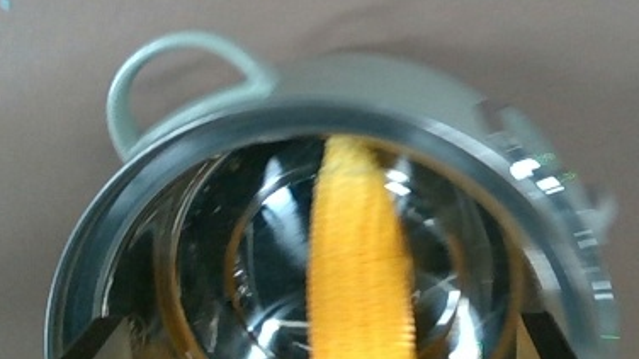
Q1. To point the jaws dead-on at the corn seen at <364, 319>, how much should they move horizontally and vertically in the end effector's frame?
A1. Right 0.9cm, then down 6.2cm

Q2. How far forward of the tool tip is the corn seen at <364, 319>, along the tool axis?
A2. 12.5cm

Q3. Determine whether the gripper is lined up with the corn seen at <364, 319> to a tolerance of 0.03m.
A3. No

